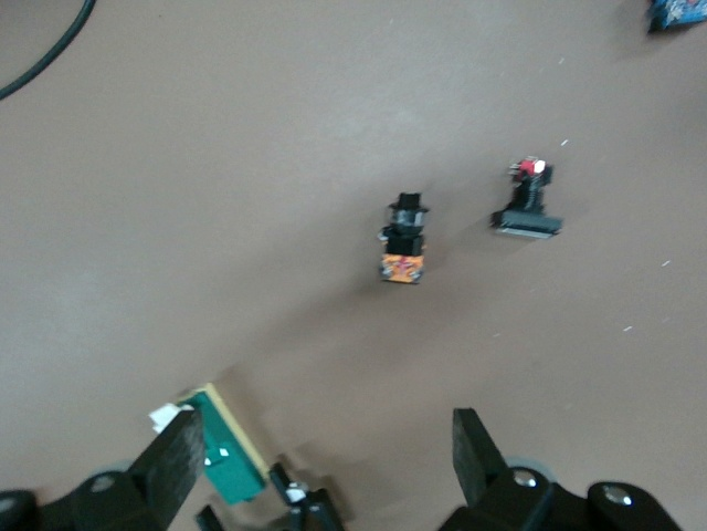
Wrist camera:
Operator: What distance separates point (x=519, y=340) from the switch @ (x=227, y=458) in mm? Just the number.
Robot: 307
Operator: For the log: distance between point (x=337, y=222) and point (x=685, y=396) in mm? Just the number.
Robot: 373
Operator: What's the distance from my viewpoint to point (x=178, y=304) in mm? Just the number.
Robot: 417
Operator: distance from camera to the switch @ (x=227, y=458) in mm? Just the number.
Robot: 418
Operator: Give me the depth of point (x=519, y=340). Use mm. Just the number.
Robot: 405
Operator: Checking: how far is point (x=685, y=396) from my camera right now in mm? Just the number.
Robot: 408
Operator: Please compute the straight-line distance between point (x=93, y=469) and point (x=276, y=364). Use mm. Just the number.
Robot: 249
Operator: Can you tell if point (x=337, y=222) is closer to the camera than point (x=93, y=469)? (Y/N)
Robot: Y
